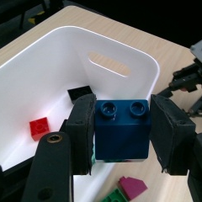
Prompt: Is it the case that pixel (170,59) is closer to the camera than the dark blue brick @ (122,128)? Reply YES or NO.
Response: NO

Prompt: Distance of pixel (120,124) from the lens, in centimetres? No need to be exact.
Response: I'd estimate 9 cm.

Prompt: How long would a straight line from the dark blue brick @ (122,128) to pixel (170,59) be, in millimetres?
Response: Just about 458 mm.

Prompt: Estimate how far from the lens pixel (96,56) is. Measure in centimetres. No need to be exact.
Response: Approximately 48 cm.

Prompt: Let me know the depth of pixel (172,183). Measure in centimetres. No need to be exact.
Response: Somewhere near 30 cm.

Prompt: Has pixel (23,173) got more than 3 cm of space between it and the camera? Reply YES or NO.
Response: YES

